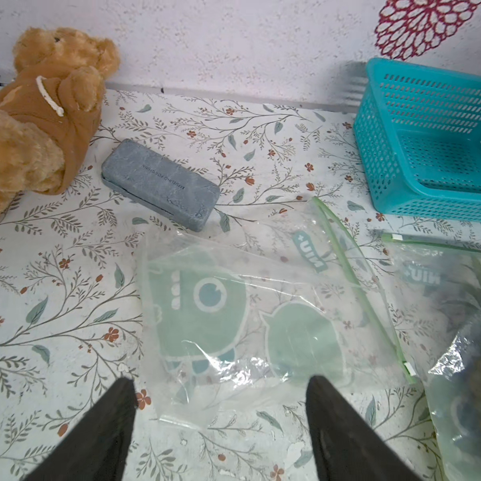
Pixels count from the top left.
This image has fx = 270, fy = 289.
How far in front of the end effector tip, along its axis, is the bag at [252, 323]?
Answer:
20.1 cm
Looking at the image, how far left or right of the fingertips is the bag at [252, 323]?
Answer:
3.2 cm right
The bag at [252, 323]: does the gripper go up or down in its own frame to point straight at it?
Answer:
down
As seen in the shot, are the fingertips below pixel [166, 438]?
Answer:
no
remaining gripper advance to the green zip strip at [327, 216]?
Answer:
33.8 cm
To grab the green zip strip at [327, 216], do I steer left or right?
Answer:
right
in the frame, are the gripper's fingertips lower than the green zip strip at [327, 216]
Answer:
yes
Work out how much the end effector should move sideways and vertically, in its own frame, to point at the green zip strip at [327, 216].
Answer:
16.1 cm right; 7.7 cm down
